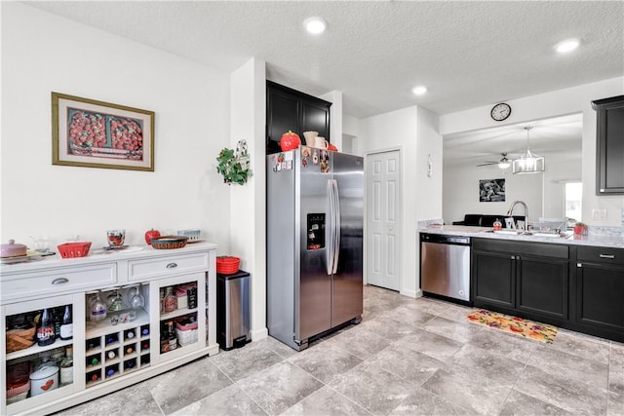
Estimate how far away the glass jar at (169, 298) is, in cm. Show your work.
Opposite edges: (169, 286), (170, 312)
True size ≈ 21.1 cm
Size in pixels = √((170 − 169)² + (312 − 286)²) = 26 px
Focal length ≈ 300 px
Distance = focal length × true size ÷ size in pixels = 300 × 21.1 ÷ 26 = 243.5 cm
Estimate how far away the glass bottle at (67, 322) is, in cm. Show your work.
Opposite edges: (66, 305), (66, 340)
True size ≈ 22.6 cm
Size in pixels = 340 − 305 = 35 px
Distance = focal length × true size ÷ size in pixels = 300 × 22.6 ÷ 35 = 193.7 cm
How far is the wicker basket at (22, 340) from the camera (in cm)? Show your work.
Opposite edges: (5, 340), (34, 340)
True size ≈ 17.3 cm
Size in pixels = 34 − 5 = 29 px
Distance = focal length × true size ÷ size in pixels = 300 × 17.3 ÷ 29 = 179.0 cm
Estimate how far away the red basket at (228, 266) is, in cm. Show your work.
Opposite edges: (216, 265), (240, 265)
True size ≈ 23.1 cm
Size in pixels = 240 − 216 = 24 px
Distance = focal length × true size ÷ size in pixels = 300 × 23.1 ÷ 24 = 288.8 cm
